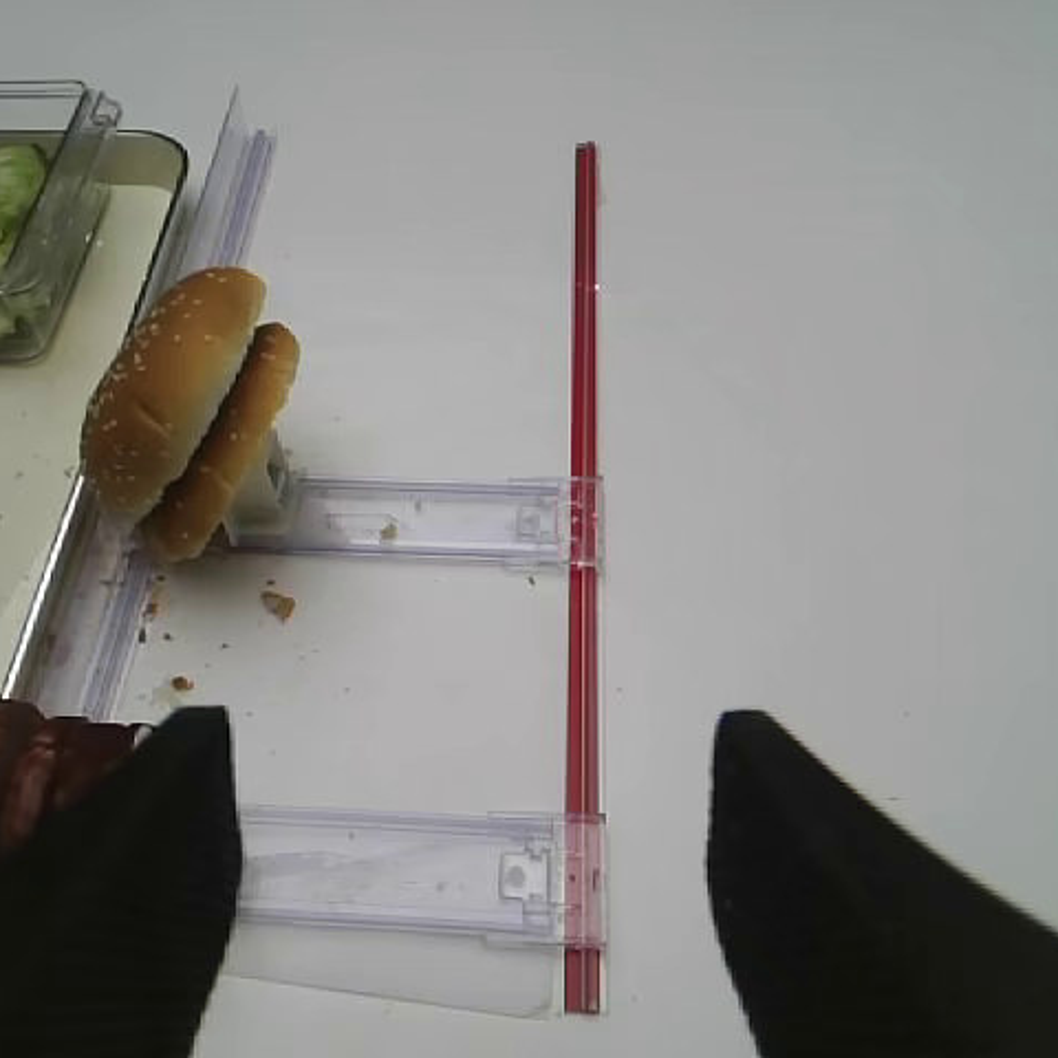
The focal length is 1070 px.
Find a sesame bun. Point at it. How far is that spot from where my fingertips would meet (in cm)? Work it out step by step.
Where the fingertips would meet: pixel (474, 793), depth ≈ 11.9 cm
Sesame bun: pixel (157, 397), depth ≈ 32.0 cm
Forward = object depth - fingertip depth = 32.0 - 11.9 = 20.1 cm
Right of the fingertips ≈ -9.4 cm
Down from the fingertips ≈ -6.2 cm
Straight-line distance = sqrt(forward^2 + right^2 + down^2) = sqrt(20.1^2 + (-9.4)^2 + (-6.2)^2) = 23.0 cm
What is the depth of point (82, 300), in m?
0.480
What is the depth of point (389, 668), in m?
0.371
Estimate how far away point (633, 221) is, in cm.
50.2
